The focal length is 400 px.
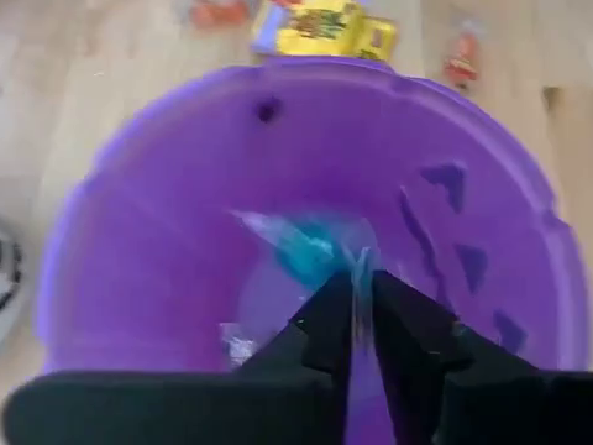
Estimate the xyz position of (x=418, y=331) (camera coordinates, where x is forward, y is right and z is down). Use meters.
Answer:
(0.069, 0.022, 0.019)

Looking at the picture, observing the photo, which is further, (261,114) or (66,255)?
(261,114)

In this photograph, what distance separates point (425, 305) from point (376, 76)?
0.368 feet

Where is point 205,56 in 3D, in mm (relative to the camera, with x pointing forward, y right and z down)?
(330, -73, -135)

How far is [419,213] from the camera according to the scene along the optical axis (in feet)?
0.71

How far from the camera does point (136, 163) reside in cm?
15.8

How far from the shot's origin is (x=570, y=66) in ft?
1.04

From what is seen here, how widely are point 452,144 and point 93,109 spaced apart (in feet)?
0.89

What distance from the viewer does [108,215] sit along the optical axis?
153 millimetres

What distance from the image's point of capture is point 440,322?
7.2cm

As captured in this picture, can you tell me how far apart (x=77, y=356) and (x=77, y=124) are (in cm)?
23.5

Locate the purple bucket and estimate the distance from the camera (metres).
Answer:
[295,207], 0.247 metres

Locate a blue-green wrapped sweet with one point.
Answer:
[311,251]

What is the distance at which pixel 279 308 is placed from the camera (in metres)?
0.25

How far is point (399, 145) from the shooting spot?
18.7cm

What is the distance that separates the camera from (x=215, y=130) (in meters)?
0.18

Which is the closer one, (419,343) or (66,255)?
(419,343)

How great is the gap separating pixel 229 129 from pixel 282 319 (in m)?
0.12

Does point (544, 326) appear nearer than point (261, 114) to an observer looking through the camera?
Yes
